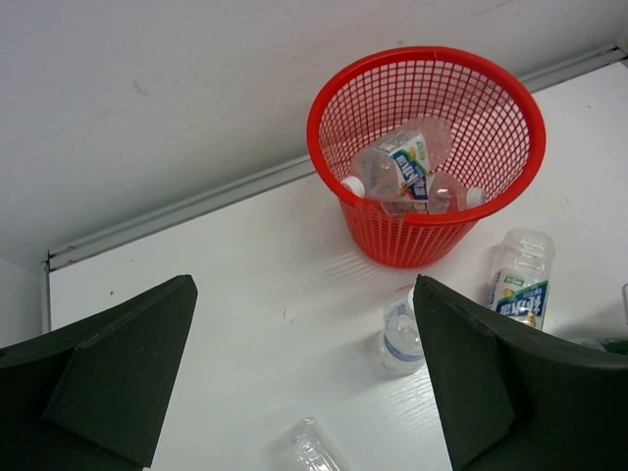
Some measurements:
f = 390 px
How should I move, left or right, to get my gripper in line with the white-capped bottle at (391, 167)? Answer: right
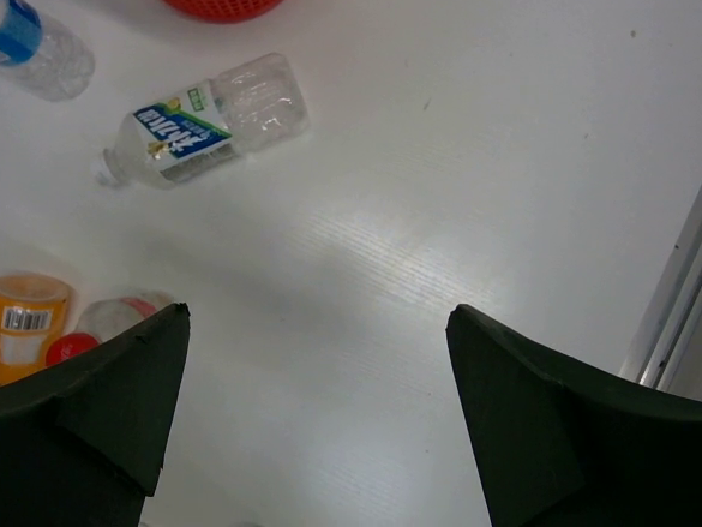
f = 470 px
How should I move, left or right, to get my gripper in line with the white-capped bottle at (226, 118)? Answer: left
